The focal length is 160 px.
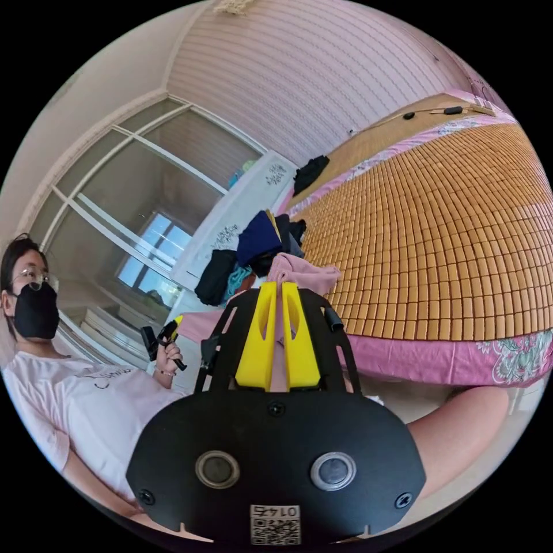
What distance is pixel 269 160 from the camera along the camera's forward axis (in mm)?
1593

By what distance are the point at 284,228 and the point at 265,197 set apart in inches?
34.62

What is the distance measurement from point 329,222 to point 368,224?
0.844 feet

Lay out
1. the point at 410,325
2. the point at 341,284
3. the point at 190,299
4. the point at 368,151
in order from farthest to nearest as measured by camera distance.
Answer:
the point at 190,299 > the point at 368,151 > the point at 341,284 > the point at 410,325

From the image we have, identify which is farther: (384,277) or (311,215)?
(311,215)

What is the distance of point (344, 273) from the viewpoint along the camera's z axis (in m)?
0.482

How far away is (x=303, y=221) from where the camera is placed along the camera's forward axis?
0.822m

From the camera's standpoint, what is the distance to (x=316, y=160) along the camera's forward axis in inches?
54.53

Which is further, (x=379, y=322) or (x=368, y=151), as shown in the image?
(x=368, y=151)

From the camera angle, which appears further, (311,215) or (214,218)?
(214,218)

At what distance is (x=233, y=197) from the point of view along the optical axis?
4.530ft

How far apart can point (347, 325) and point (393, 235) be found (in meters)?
0.290

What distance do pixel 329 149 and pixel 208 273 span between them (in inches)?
72.34

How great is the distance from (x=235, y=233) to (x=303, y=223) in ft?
2.399

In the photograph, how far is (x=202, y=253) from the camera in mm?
1225

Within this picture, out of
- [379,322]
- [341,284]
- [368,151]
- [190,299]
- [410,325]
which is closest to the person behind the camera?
[410,325]

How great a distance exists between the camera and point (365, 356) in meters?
0.319

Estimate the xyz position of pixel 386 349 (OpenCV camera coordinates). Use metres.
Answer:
(0.230, 0.144, 0.281)

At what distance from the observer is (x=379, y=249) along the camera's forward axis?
1.344 feet

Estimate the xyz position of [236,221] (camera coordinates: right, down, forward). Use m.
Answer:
(-0.372, -0.541, 1.360)

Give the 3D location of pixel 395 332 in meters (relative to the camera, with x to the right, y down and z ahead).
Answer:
(0.245, 0.104, 0.276)

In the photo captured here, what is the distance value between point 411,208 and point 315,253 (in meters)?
0.416

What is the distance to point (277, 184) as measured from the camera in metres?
1.579
